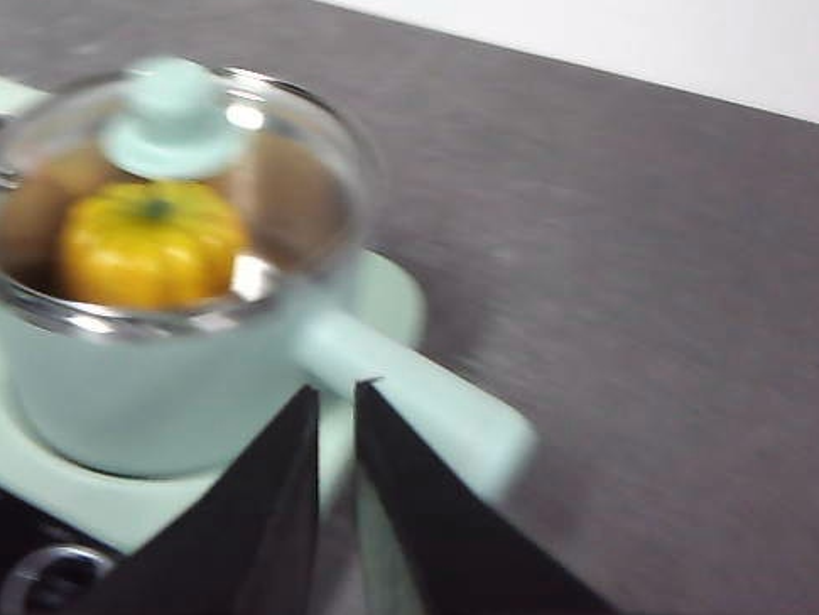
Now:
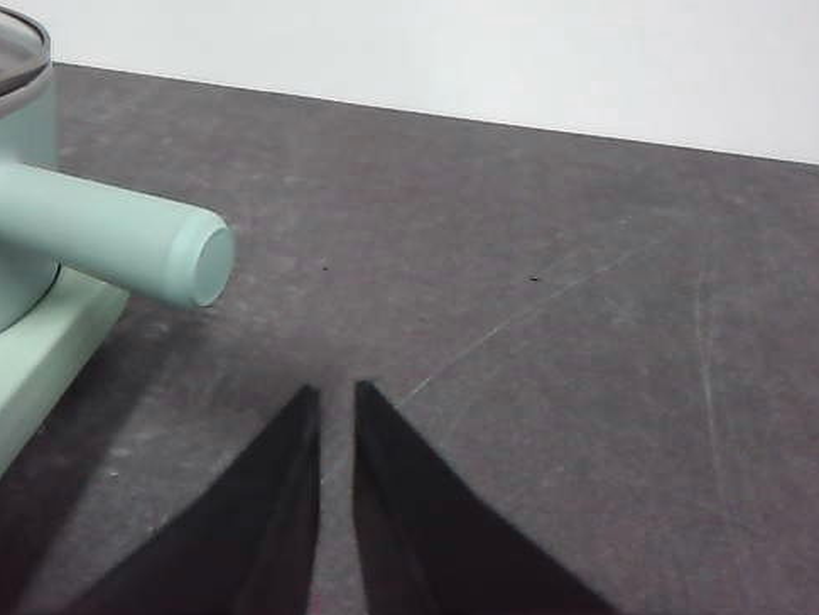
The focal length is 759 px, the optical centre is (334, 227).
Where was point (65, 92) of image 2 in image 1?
[343, 49]
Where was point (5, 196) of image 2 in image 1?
[332, 351]
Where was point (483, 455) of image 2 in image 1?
[740, 603]
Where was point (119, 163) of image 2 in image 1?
[392, 153]
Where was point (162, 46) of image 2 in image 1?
out of view
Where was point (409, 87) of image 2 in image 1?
[710, 70]
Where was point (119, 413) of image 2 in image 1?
hidden
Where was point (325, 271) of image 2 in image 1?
[591, 327]
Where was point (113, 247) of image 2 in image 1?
[426, 436]
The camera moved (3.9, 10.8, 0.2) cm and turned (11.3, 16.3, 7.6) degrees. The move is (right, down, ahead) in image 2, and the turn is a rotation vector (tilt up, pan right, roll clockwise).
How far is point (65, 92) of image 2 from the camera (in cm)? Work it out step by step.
In image 1: (343, 49)
Lens distortion: small
Without the rotation = (343, 49) rotated by (-11.3, -16.3, -7.6) degrees = (110, 213)
Shift in y = 213 - 92 = 121 px
Pixels from centre = 213 - 227 = -14 px
Depth = (focal length * move down - pixels from centre * move ahead) / shift = (759 * 10.8 - (-14) * 0.2) / 121 = (8197.2 - (-2.8)) / 121 = 8200 / 121 = 67.8 cm
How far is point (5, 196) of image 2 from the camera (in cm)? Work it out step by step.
In image 1: (332, 351)
Lens distortion: small
Without the rotation = (332, 351) rotated by (-11.3, -16.3, -7.6) degrees = (133, 535)
Shift in y = 535 - 196 = 339 px
Pixels from centre = 535 - 227 = 308 px
Depth = (focal length * move down - pixels from centre * move ahead) / shift = (759 * 10.8 - 308 * 0.2) / 339 = (8197.2 - 61.6) / 339 = 8135.6 / 339 = 24.0 cm
